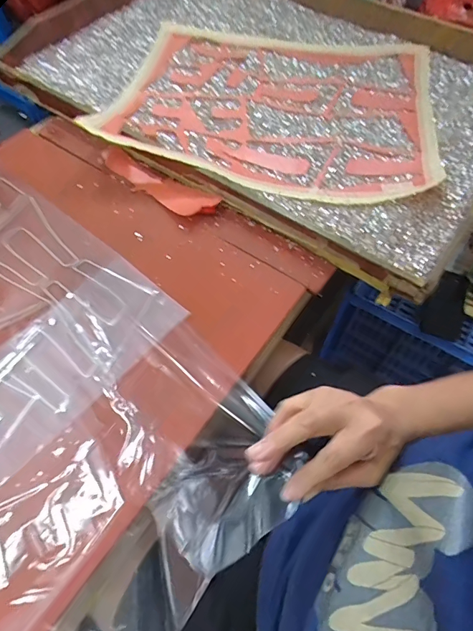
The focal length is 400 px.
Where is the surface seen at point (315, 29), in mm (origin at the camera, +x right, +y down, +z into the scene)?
(178, -644, 910)

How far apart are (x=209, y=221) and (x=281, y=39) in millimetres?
588

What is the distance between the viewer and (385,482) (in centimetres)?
30.5

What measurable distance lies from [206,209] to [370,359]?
652 mm

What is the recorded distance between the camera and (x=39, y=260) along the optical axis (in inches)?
23.13

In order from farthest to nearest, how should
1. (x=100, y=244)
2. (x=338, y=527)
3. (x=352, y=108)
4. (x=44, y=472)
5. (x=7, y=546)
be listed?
(x=352, y=108), (x=100, y=244), (x=44, y=472), (x=7, y=546), (x=338, y=527)

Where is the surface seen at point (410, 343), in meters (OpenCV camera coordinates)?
(0.393, 0.062, 0.914)

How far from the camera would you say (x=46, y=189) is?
65.9 cm

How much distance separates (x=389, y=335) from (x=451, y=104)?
478mm

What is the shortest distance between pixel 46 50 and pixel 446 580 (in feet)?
3.533

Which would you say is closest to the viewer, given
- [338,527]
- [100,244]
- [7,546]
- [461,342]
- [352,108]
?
[338,527]

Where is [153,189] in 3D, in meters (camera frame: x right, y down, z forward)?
(-0.135, -0.204, 0.656)

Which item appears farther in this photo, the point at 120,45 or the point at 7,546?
the point at 120,45

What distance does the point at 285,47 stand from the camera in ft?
2.954

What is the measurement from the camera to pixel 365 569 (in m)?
0.273

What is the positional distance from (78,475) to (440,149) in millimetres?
726

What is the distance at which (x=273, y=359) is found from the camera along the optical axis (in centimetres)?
66.7

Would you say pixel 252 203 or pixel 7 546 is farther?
pixel 252 203

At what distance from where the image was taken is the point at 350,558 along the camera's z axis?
289 mm

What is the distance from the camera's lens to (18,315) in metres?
0.540

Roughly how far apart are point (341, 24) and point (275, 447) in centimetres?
95.1

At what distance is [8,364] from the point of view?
1.651ft

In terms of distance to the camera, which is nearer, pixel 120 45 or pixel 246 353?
pixel 246 353
